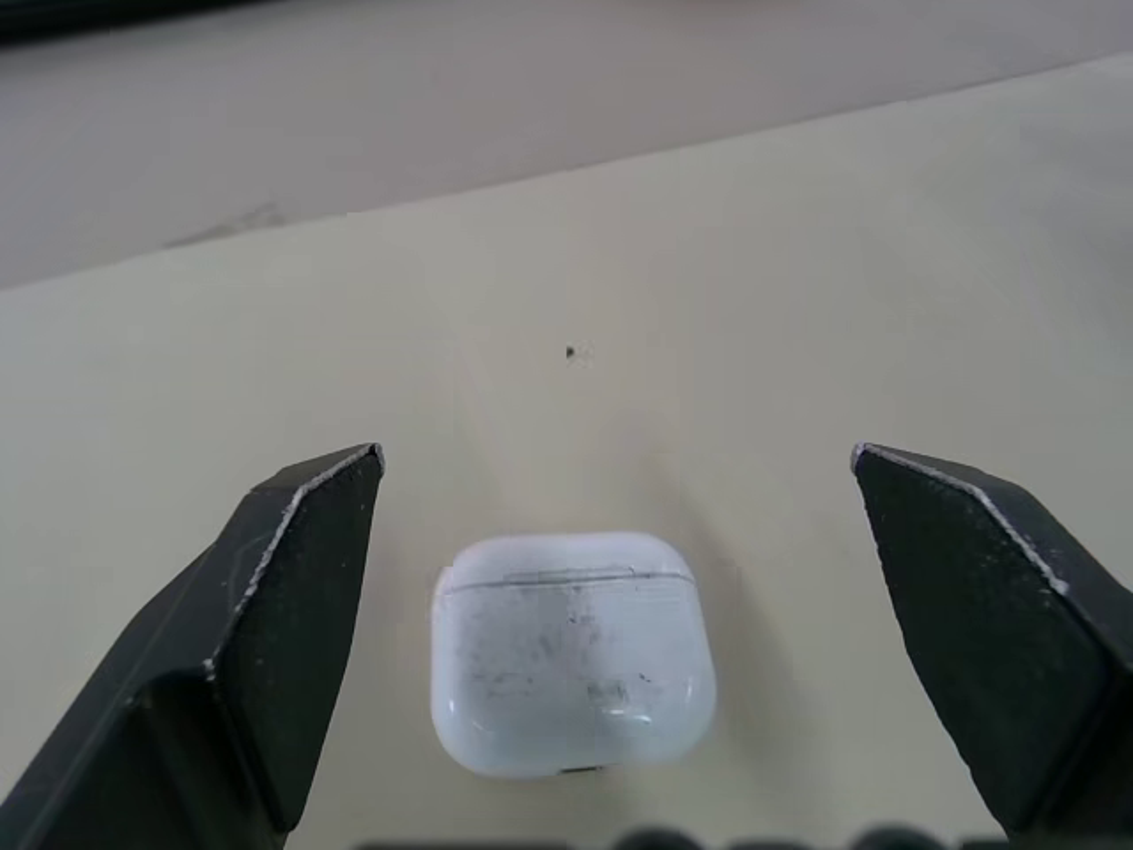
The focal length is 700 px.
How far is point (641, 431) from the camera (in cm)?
17.9
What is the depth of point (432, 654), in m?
0.128
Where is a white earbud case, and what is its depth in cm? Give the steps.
Location: (574, 650)
Edge pixels: (431, 660), (710, 649)
Size in pixels = sqrt((710 - 431)^2 + (660 - 649)^2) = 279 px
Actual size: about 5.2 cm
Distance = focal length * actual size / size in pixels = 700 * 5.2 / 279 = 13.0 cm
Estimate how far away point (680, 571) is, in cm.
14.7
